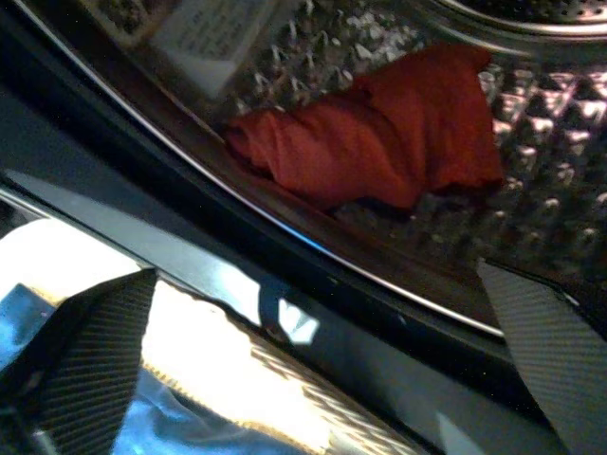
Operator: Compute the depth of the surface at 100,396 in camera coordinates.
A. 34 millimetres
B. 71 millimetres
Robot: B. 71 millimetres
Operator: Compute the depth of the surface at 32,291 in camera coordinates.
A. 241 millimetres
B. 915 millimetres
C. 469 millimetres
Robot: A. 241 millimetres
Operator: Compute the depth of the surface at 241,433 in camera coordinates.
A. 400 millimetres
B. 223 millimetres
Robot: B. 223 millimetres
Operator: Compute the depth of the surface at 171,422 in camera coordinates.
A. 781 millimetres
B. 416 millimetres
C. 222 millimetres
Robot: C. 222 millimetres
